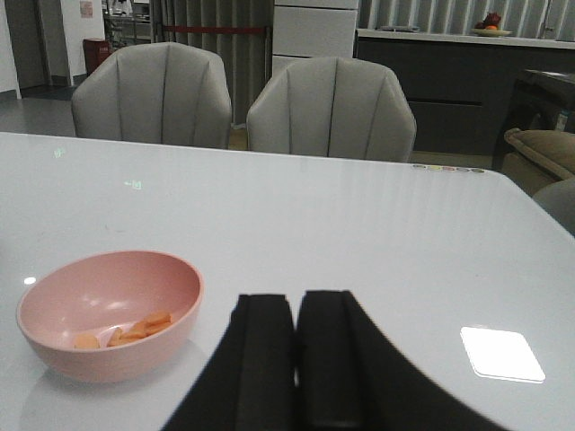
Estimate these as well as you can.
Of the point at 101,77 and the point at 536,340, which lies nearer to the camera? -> point at 536,340
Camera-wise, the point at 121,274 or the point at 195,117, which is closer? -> point at 121,274
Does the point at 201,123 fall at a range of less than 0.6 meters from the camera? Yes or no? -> No
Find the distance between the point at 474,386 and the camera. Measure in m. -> 0.35
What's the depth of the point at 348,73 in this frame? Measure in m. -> 1.30
